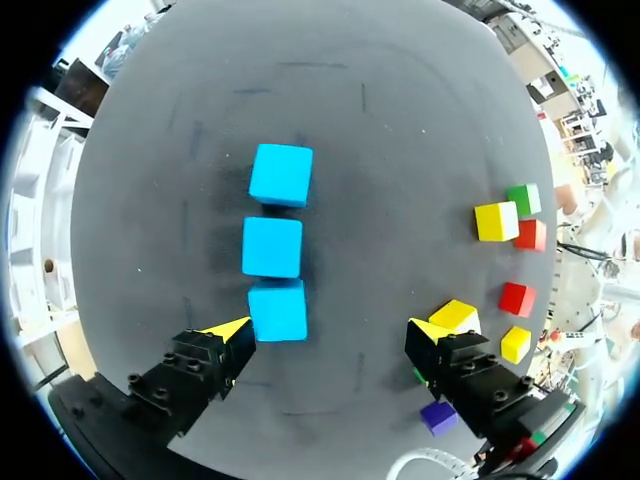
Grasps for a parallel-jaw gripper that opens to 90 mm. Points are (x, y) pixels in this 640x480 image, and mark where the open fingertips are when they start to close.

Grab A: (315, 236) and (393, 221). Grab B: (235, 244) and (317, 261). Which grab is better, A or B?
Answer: B

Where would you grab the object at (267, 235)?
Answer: [[236, 244], [319, 247]]

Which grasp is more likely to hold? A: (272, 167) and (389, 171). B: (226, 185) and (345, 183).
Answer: B

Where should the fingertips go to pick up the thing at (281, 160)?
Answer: [[243, 180], [325, 185]]

